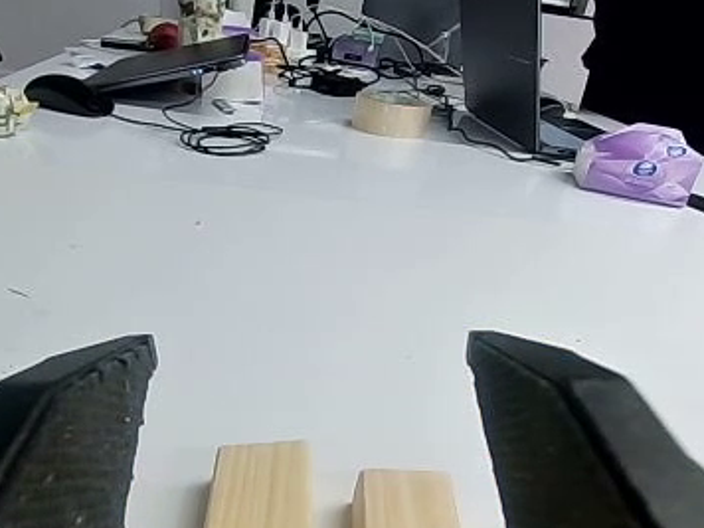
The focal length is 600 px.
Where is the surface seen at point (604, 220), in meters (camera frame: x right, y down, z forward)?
(0.258, -0.043, 0.656)

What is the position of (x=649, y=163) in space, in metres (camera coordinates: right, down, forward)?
(0.335, -0.112, 0.732)

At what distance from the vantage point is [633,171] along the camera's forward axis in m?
0.736

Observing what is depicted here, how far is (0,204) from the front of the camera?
16.46 inches

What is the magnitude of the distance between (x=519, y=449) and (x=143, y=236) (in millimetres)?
375

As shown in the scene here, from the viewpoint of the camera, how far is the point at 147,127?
69.7 centimetres

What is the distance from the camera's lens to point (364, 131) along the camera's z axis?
2.864 feet

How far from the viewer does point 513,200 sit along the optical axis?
665 millimetres

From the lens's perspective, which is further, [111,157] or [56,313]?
[111,157]

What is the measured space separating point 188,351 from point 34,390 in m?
0.236

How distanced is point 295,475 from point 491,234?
15.30 inches

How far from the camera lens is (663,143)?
738 mm

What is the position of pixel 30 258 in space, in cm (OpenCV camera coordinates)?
(-19.7, -0.4, 35.3)

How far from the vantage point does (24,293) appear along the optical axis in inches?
12.31

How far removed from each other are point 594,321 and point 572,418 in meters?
0.379

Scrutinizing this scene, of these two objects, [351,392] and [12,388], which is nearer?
[12,388]

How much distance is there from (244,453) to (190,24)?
0.983 m

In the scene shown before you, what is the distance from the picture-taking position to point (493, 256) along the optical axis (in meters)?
0.504

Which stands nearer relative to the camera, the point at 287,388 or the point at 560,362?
the point at 560,362

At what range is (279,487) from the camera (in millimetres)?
199

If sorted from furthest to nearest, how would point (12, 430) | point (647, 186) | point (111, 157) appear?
point (647, 186), point (111, 157), point (12, 430)

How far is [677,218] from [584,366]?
71.7 centimetres

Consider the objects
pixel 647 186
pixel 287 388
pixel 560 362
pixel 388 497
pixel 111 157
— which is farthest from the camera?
pixel 647 186
